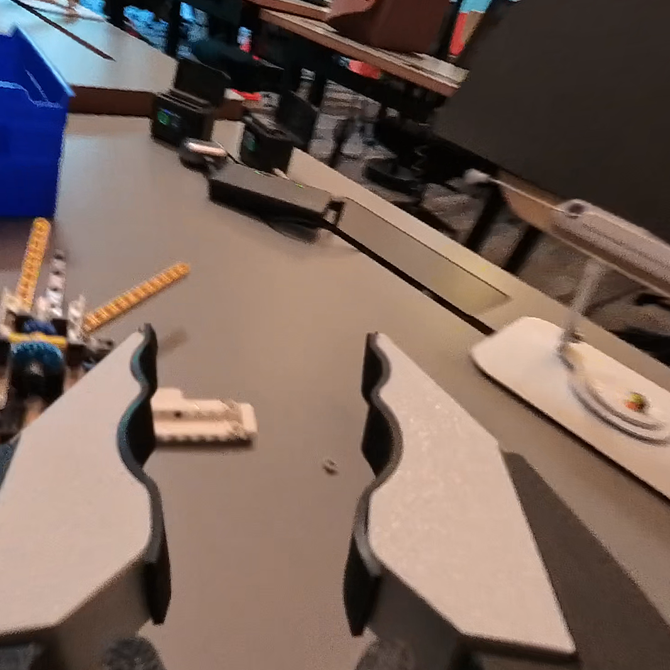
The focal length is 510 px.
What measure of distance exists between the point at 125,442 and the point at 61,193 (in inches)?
18.10

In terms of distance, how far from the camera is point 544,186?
0.393 m

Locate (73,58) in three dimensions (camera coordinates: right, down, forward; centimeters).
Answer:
(-40.5, -41.7, 75.4)

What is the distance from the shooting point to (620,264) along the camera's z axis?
0.365m

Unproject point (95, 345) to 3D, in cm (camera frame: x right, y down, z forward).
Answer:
(-13.1, 0.6, 25.7)

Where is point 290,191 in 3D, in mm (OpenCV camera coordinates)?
(-57, -155, 570)

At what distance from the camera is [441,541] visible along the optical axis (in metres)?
0.074

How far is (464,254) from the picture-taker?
66.9 cm

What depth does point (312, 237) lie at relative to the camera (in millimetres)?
562

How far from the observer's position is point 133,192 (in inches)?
20.03

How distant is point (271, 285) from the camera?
0.449 meters

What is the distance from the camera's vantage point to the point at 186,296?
0.391m

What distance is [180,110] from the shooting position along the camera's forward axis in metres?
0.635

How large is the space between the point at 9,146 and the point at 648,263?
1.462 ft
